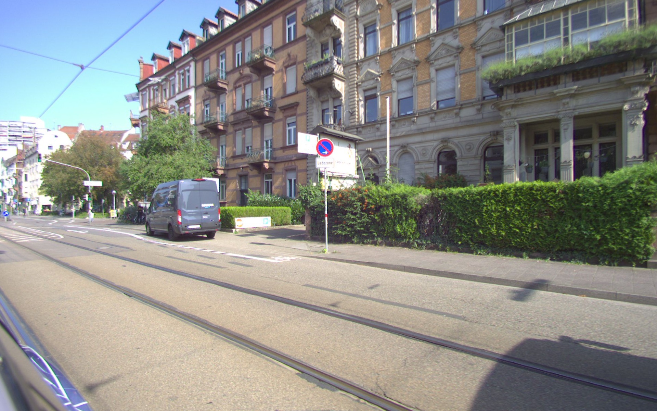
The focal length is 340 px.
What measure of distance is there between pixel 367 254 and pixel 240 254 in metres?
4.09

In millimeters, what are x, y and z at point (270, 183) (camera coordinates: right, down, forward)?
(-4034, -1522, 25804)

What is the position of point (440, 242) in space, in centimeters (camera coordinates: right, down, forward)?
(362, 115, 1052)

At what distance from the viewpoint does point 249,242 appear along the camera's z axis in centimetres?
1500

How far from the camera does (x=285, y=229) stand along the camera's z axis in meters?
20.4

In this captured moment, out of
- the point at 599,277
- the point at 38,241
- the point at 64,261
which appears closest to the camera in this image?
the point at 599,277

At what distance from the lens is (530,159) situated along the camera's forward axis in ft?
46.2

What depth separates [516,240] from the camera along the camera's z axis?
9104 millimetres

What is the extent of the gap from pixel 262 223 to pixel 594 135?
15.9m

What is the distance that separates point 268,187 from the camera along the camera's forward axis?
25747 mm

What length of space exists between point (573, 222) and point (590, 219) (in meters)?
0.35

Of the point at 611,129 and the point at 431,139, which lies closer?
the point at 611,129

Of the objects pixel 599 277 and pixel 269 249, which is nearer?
pixel 599 277

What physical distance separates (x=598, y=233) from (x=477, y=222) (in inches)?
106

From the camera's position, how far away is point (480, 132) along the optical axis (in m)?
15.5

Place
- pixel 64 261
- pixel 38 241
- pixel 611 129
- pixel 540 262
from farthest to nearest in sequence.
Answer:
pixel 38 241
pixel 611 129
pixel 64 261
pixel 540 262

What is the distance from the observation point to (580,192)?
8140 mm

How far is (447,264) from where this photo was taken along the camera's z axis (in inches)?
337

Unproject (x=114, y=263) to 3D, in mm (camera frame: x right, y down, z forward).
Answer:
(-5711, 1571, 9311)

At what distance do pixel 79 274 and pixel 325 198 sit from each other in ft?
26.8

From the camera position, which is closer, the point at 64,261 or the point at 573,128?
the point at 64,261

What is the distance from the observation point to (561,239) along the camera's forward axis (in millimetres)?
8462

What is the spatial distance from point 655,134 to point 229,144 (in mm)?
25925
